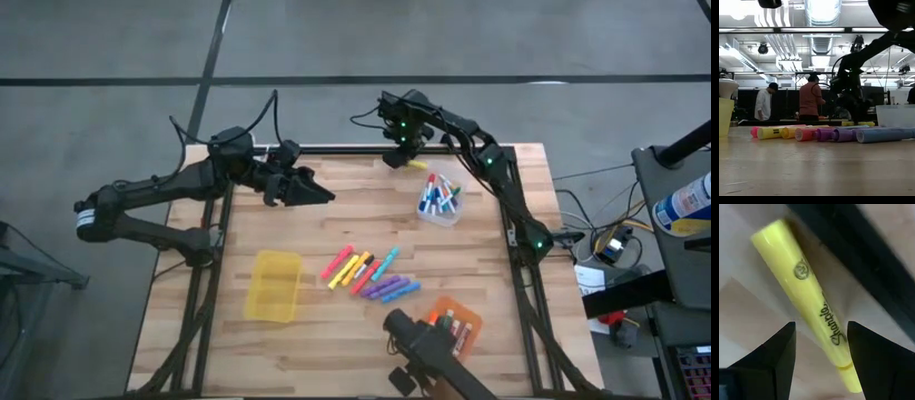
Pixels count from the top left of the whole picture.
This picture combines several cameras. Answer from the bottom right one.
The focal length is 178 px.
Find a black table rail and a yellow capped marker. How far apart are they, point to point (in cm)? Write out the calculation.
Black table rail: at (874, 280), depth ≈ 9.0 cm
Yellow capped marker: at (809, 297), depth ≈ 9.3 cm
Offset in the image plane ≈ 3.4 cm
Depth offset = 9.3 − 9.0 = 0.3 cm
Total distance = √(offset in the image plane² + depth offset²) = √(3.4² + 0.3²) = 3.4 cm
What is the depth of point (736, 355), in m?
0.135
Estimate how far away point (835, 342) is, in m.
0.106
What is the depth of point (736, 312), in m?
0.116
